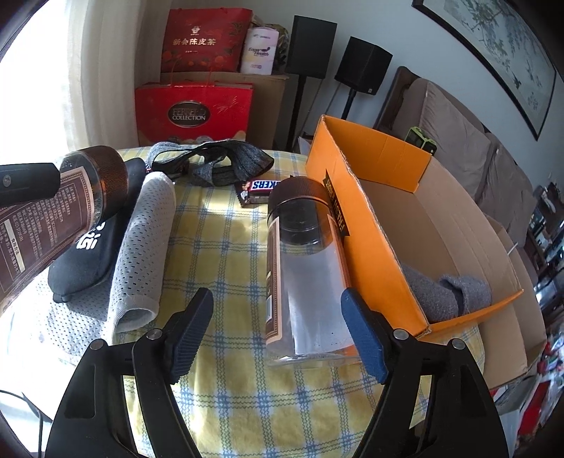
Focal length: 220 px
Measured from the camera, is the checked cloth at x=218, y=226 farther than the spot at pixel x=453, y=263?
nope
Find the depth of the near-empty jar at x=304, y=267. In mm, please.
Estimated at 139 mm.
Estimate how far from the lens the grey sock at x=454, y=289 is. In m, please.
Its depth is about 0.188 m.
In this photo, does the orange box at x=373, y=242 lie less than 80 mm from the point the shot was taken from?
nope
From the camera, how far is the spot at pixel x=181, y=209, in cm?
22.6 cm or so.
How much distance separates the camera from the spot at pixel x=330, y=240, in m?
It's roughly 0.154 m from the lens.
